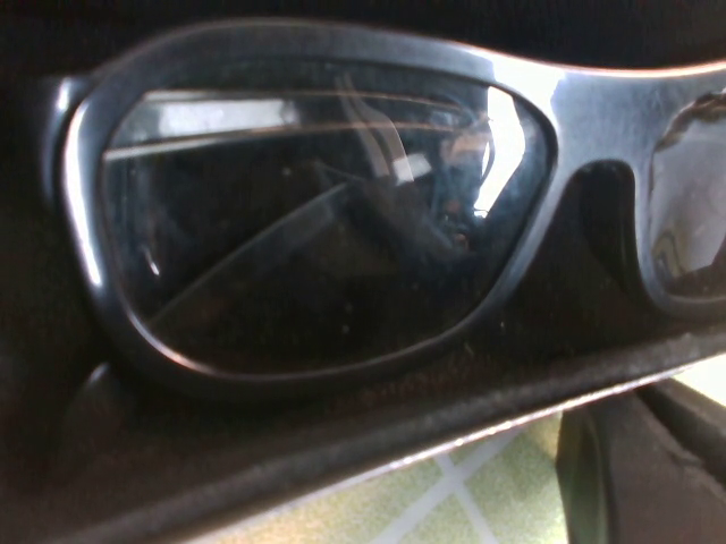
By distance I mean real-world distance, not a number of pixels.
As the crow flies, the point at (639, 415) to the point at (646, 527) is 27 millimeters.
From where the picture was taken, the point at (718, 507) is about 73 millimeters away.
The segment joining the point at (722, 521) and the point at (657, 518) has a length of 6 millimeters.
The point at (675, 500) is at a depth of 75 millimeters.
The range from the camera to the point at (657, 518) is 71 millimeters.
Along the camera's viewing axis, the point at (639, 415) is 94 millimeters out.
The direct distance between the point at (680, 441) and the point at (718, 507) works out to 16 millimeters.
